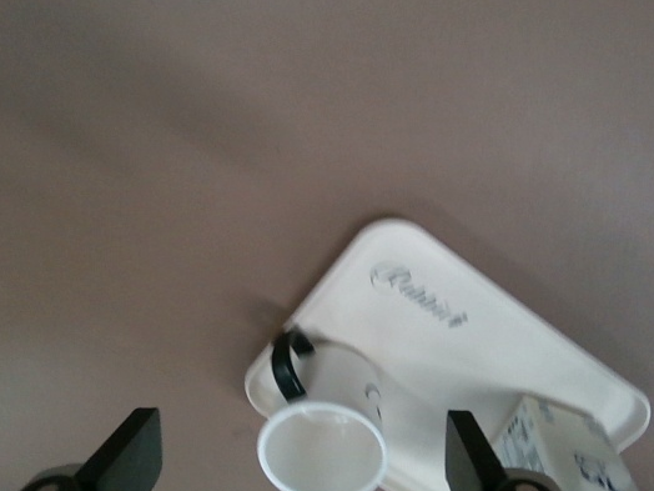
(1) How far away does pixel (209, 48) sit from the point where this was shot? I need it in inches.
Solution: Around 13.3in.
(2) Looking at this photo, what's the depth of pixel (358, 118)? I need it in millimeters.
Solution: About 347mm from the camera.
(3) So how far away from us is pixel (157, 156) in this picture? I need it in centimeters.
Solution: Pixel (157, 156) sits about 36.7cm away.
